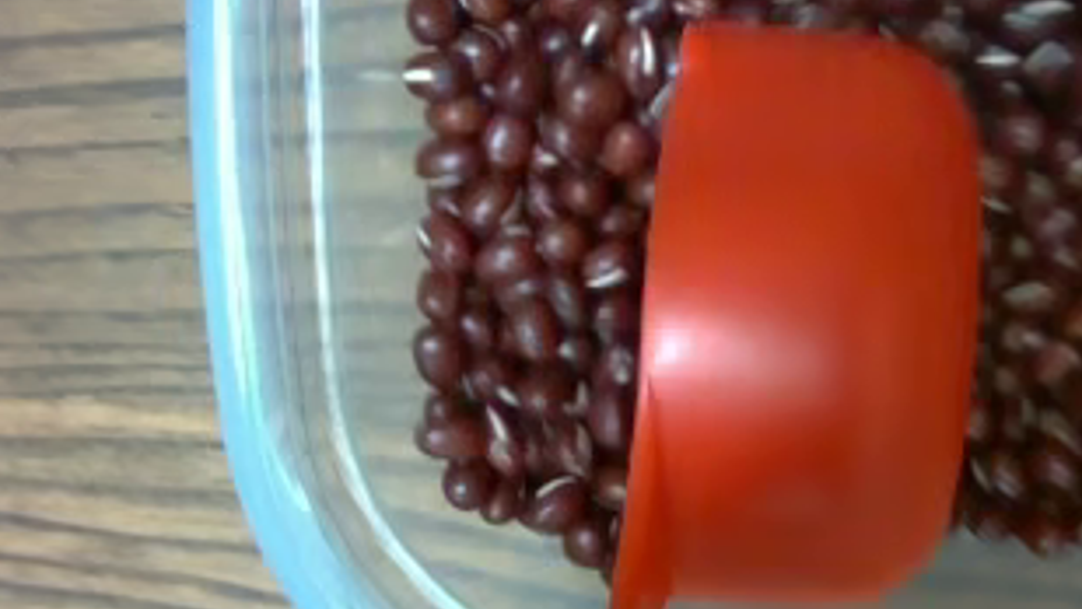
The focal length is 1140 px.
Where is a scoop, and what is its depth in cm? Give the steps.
Pixel: (814, 239)
Edge pixels: (630, 462), (950, 498)
Apparent size = √((950 − 630)² + (498 − 462)²) = 322 px
True size ≈ 3.0 cm
Distance = focal length × true size ÷ apparent size = 1140 × 3.0 ÷ 322 = 10.6 cm
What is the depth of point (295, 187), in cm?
17.9
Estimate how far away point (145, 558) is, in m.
0.196
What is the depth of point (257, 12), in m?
0.172
